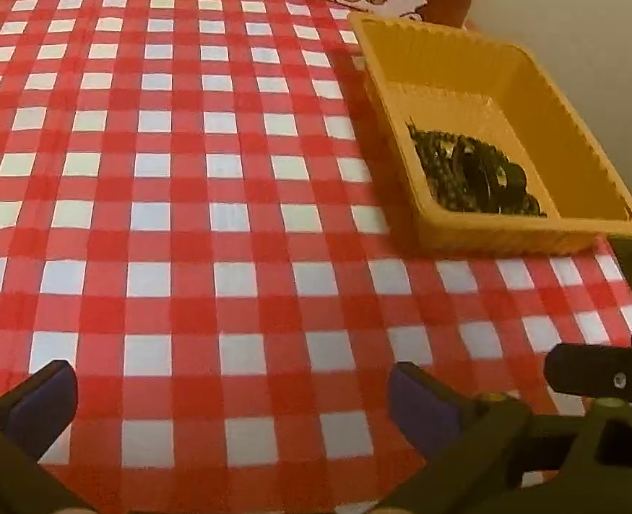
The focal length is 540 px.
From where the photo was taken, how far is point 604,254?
1.412 ft

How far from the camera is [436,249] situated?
384mm

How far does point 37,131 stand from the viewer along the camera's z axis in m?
0.379

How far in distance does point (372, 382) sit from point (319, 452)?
55 mm

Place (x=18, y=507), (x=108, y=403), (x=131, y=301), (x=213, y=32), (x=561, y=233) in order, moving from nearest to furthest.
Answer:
1. (x=18, y=507)
2. (x=108, y=403)
3. (x=131, y=301)
4. (x=561, y=233)
5. (x=213, y=32)

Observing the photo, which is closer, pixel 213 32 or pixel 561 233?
pixel 561 233

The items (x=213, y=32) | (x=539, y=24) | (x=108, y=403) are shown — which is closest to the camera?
(x=108, y=403)

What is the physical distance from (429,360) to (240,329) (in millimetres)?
119

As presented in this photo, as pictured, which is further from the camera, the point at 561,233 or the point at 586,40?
the point at 586,40

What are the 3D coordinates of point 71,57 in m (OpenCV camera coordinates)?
(-0.225, -0.188, 0.444)

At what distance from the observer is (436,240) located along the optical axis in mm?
369

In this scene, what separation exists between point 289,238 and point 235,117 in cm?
13.5

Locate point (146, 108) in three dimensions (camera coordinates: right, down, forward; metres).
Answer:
(-0.139, -0.124, 0.422)

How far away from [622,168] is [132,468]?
1.425m

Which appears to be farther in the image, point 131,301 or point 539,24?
point 539,24

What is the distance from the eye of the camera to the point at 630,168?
128.1 centimetres

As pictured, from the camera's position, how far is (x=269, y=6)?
0.574 metres

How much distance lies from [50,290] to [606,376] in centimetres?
29.3

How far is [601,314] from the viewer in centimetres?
38.7

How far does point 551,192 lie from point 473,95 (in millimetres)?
143

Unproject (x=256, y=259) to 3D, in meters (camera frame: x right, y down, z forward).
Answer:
(-0.039, 0.002, 0.350)

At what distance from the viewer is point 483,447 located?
8.2 centimetres

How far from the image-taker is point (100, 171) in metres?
0.369
